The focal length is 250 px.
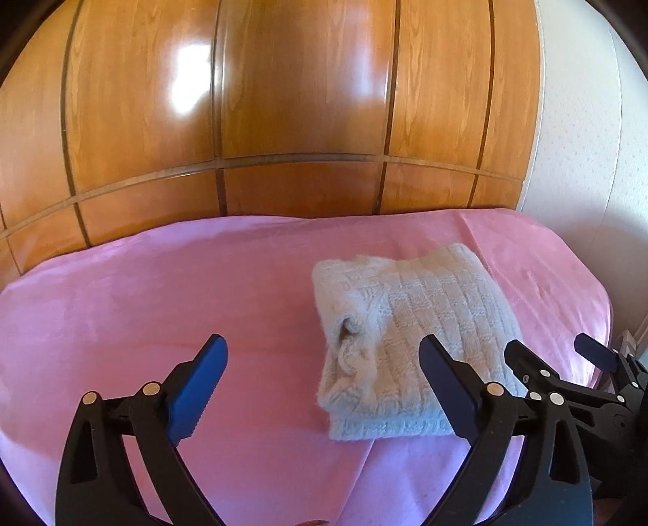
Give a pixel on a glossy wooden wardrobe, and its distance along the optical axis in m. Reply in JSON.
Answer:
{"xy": [284, 121], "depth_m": 0.455}

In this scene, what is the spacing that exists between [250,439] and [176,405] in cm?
15.5

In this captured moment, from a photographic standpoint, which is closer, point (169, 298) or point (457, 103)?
point (169, 298)

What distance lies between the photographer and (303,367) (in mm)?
252

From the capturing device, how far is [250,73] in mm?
369

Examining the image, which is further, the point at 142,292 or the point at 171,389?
the point at 142,292

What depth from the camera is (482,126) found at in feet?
1.92

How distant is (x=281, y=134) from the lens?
47.0cm

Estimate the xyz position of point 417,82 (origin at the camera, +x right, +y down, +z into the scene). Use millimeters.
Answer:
(237, -477, 467)

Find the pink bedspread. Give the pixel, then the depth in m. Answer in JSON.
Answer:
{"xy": [162, 300], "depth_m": 0.311}

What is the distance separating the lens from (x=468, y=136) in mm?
598

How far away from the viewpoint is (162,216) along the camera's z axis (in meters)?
0.47

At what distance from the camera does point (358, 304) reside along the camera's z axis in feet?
0.74

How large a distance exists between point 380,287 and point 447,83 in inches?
25.32

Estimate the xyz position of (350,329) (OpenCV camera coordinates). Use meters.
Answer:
(0.020, 0.045, 0.187)

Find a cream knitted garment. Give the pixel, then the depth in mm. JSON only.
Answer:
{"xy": [413, 332], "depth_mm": 212}

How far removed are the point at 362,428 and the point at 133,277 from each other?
1.338 ft

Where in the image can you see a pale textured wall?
(587,162)

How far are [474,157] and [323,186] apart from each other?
0.52 metres

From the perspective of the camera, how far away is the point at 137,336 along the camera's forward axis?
0.25 m
